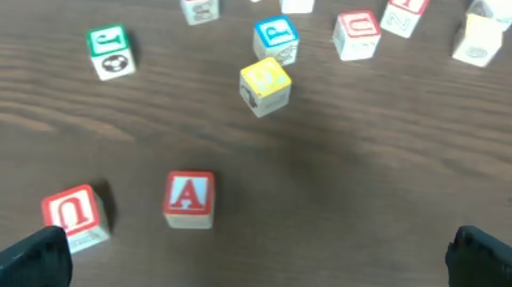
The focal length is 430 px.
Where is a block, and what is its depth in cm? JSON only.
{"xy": [188, 195], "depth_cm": 27.5}
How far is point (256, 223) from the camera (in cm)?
29.8
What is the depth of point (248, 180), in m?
0.315
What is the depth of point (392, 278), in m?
0.282
